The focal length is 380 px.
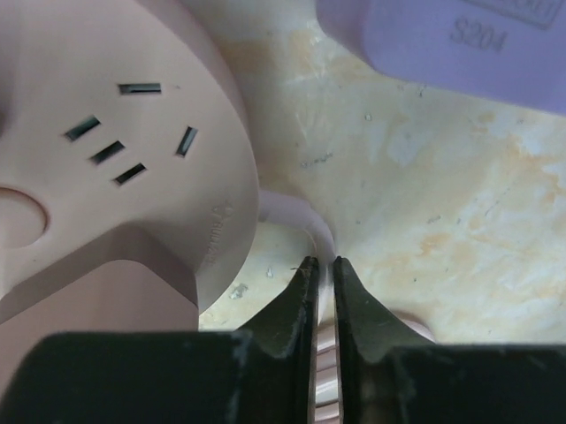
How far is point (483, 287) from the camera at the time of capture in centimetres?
19.2

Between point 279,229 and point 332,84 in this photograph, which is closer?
point 332,84

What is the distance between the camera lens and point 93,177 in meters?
0.088

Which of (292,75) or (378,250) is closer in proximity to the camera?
(292,75)

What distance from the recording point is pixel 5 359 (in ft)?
0.273

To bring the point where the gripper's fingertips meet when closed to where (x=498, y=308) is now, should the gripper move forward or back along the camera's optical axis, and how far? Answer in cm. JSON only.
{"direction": "forward", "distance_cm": 6.0}

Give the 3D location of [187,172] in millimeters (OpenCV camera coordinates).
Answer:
(-22, -9, 92)

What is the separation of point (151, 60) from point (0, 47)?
0.96 inches

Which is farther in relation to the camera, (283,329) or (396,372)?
(283,329)

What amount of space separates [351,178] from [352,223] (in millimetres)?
20

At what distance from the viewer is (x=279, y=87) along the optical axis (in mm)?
110

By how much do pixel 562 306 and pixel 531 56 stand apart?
0.689 feet

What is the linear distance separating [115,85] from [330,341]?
0.456 ft

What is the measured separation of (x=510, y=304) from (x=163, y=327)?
20.3cm

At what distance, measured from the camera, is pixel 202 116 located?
85mm

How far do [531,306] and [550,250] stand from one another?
0.164ft

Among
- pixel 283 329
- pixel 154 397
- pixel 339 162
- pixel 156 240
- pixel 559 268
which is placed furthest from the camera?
pixel 559 268

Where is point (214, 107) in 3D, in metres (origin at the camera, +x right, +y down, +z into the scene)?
(-0.015, -0.023, 0.085)

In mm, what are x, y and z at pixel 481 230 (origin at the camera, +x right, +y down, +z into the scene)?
(90, 8, 164)

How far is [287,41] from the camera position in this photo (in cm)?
10.3

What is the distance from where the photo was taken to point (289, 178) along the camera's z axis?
12.9 centimetres

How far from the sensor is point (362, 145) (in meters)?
0.126

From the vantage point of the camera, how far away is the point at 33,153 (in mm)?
83

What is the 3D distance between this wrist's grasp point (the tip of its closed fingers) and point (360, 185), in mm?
33

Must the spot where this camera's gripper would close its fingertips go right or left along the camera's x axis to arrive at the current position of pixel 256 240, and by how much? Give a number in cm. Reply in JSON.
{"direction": "left", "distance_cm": 2.6}

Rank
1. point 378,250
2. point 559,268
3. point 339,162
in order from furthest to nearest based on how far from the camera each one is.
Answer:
point 559,268
point 378,250
point 339,162

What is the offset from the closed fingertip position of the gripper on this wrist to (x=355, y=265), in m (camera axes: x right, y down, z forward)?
(0.015, 0.004, 0.013)
